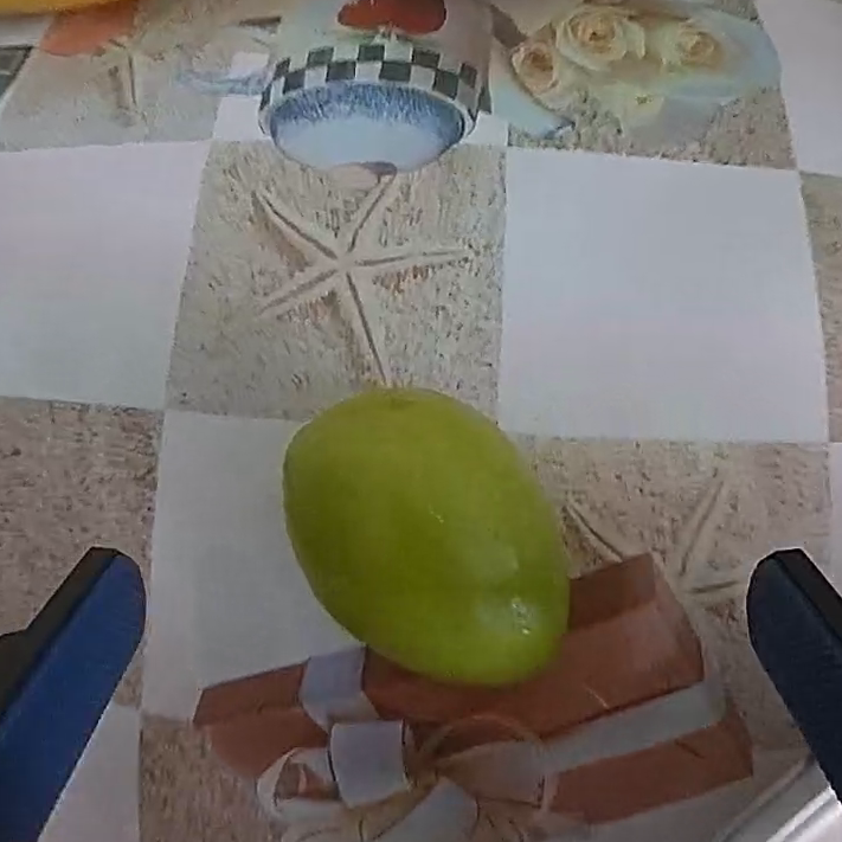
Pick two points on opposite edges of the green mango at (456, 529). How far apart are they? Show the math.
Physical size ≈ 3.8 cm
Edge pixels: (316, 599), (541, 487)
Apparent size = √((541 − 316)² + (599 − 487)²) = 251 px
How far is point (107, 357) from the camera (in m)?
0.145
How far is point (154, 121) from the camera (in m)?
0.161
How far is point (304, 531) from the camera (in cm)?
10.4
